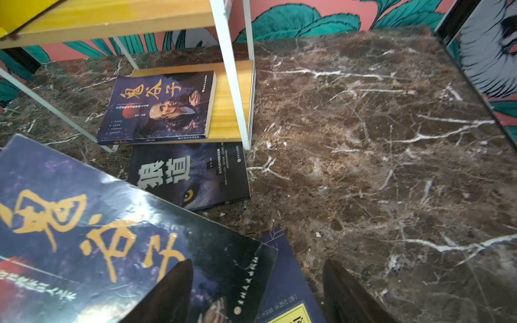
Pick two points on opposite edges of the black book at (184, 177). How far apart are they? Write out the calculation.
True size ≈ 21.1 cm
Edge pixels: (127, 179), (245, 175)
Apparent size = √((245 − 127)² + (179 − 175)²) = 118 px
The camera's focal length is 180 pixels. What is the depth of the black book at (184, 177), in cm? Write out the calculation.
Depth = focal length × true size / apparent size = 180 × 21.1 / 118 = 32.2 cm
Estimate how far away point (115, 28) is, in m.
0.18
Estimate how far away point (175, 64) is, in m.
0.49
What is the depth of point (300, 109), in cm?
37.4
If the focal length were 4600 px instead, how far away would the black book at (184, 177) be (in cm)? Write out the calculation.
Depth = focal length × true size / apparent size = 4600 × 21.1 / 118 = 822.5 cm
